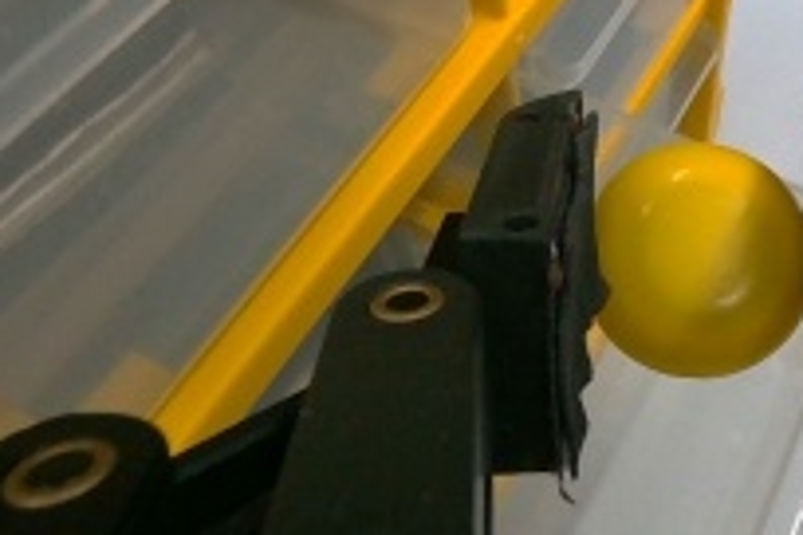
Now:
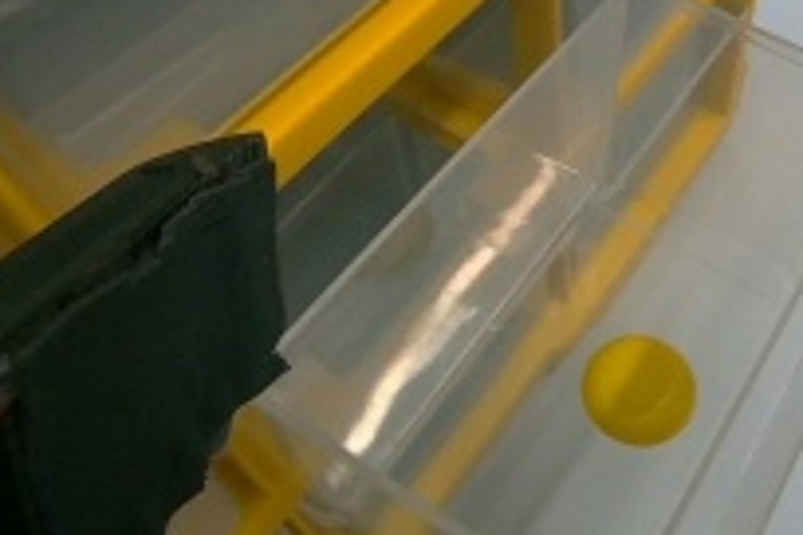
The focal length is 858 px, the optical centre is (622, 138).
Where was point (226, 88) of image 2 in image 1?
[179, 331]
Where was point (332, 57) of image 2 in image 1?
[288, 261]
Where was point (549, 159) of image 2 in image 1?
hidden
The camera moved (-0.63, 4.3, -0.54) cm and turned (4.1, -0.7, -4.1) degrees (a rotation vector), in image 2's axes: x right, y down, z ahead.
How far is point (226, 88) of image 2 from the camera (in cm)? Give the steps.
Same point in image 1: (179, 331)
Lens distortion: small
Corrected for the turn = (179, 331) rotated by (-4.1, 0.7, 4.1) degrees = (170, 363)
Shift in y = 363 - 88 = 275 px
Pixels from centre = 363 - 138 = 225 px
Depth = (focal length × move down - pixels from centre × move ahead) / shift = (858 × 4.3 - 225 × (-0.54)) / 275 = (3689.4 - (-121.5)) / 275 = 3810.9 / 275 = 13.9 cm
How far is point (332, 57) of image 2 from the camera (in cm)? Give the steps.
Same point in image 1: (288, 261)
Lens distortion: small
Corrected for the turn = (288, 261) rotated by (-4.1, 0.7, 4.1) degrees = (286, 299)
Shift in y = 299 - 57 = 242 px
Pixels from centre = 299 - 138 = 161 px
Depth = (focal length × move down - pixels from centre × move ahead) / shift = (858 × 4.3 - 161 × (-0.54)) / 242 = (3689.4 - (-86.94)) / 242 = 3776.34 / 242 = 15.6 cm
